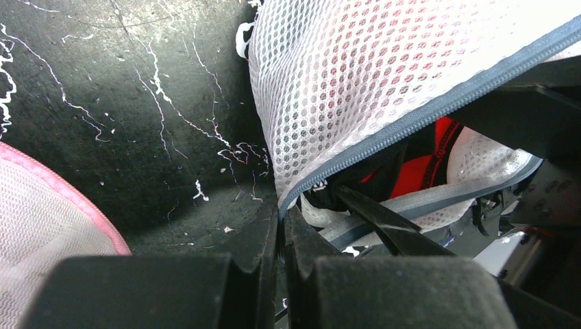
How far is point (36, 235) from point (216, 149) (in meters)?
0.101

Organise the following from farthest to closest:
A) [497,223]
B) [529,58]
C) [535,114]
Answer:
[497,223] → [535,114] → [529,58]

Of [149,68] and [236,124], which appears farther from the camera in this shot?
[236,124]

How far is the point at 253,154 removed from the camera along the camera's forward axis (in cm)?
20.0

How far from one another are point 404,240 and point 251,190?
114mm

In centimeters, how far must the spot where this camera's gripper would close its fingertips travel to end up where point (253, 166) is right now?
5.9

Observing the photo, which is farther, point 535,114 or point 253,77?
point 253,77

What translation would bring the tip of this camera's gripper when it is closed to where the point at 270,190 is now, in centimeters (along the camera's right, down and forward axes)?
(-0.8, -0.1, 6.4)

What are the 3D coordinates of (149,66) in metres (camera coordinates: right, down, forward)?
(-0.073, -0.054, 0.157)

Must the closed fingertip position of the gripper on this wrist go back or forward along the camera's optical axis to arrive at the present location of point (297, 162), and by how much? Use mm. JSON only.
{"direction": "back", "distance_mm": 33}

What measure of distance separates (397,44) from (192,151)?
0.129 metres

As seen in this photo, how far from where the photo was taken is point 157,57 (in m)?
0.158

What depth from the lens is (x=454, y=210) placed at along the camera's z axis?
175 millimetres

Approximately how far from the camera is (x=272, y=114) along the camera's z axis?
0.423 feet

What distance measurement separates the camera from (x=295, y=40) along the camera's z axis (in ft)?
0.425

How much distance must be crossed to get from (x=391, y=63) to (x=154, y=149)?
0.439 feet

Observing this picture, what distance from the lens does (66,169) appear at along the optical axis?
0.151 m

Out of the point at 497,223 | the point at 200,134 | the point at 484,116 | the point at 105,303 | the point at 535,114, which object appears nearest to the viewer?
the point at 105,303

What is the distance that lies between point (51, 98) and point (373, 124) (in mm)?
150

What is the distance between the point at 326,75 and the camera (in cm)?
11.3

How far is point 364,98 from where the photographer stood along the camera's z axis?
100 mm

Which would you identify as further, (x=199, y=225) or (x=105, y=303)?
(x=199, y=225)

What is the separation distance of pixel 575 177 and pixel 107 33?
0.222 m

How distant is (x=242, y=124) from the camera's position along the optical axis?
0.190 metres

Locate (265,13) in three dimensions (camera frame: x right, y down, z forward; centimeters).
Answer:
(-1.0, -7.8, 14.9)

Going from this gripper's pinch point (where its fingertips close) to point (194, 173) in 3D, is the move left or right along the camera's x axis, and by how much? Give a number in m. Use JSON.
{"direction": "left", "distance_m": 0.054}

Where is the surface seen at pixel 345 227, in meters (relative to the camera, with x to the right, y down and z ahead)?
(0.030, 0.029, 0.145)
